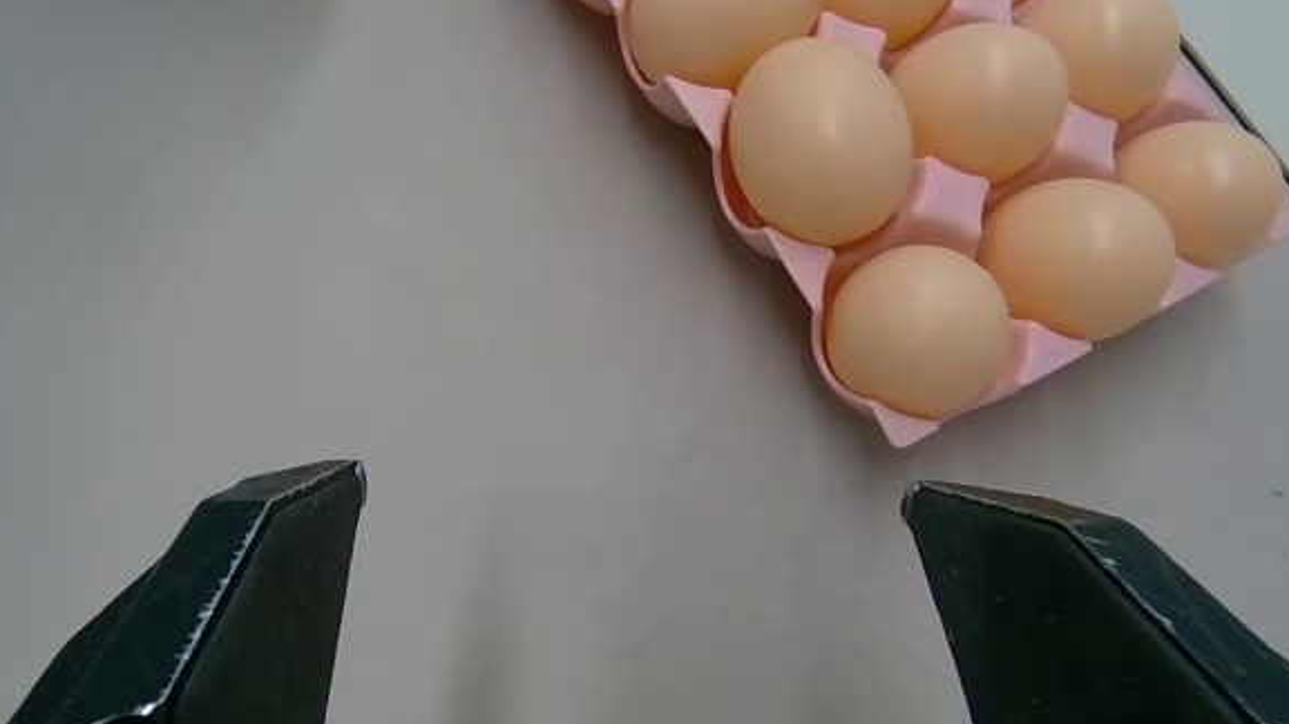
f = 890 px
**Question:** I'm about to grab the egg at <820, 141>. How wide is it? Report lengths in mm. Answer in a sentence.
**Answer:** Measured across, the egg at <820, 141> comes to 40 mm.

